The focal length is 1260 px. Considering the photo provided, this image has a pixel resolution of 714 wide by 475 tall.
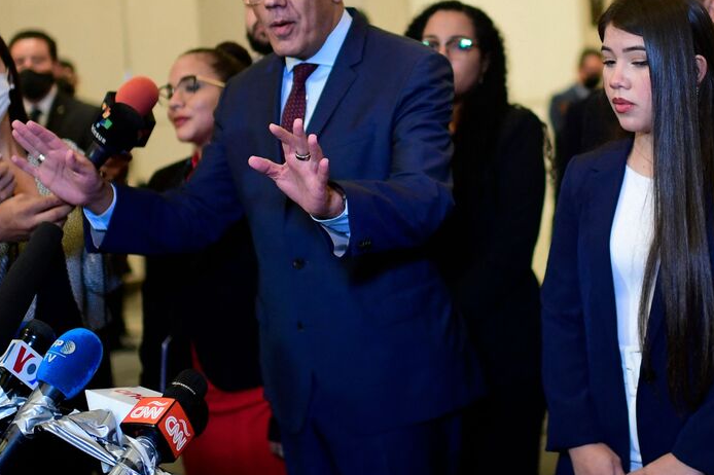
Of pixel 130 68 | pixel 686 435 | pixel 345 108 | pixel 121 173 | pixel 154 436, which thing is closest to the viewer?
pixel 154 436

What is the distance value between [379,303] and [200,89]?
4.57 feet

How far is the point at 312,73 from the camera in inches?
122

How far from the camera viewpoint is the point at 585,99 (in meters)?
3.80

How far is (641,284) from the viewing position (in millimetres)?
2601

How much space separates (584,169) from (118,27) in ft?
26.0

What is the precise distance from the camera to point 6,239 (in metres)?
2.83

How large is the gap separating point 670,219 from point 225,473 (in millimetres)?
1848

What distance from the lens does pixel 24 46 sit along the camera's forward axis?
6.96 meters

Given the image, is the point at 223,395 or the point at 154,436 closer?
the point at 154,436

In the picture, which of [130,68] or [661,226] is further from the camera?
[130,68]

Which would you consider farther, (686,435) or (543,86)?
(543,86)

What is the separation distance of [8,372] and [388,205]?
3.12 feet

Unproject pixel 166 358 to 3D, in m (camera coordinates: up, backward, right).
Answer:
(-0.39, -4.08, -0.62)

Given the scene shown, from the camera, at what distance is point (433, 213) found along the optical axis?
2762 millimetres

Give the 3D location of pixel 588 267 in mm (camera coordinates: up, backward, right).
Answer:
(-64, -2651, 486)

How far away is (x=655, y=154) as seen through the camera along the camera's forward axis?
2559 millimetres

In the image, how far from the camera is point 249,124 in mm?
3129

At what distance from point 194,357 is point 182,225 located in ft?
2.95

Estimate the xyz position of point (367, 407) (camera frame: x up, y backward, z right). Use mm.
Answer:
(-400, -2972, 25)

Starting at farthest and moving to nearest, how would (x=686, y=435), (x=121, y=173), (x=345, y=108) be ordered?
(x=121, y=173) > (x=345, y=108) > (x=686, y=435)

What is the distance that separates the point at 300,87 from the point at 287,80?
3.2 inches

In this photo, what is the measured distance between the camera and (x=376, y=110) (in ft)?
9.61
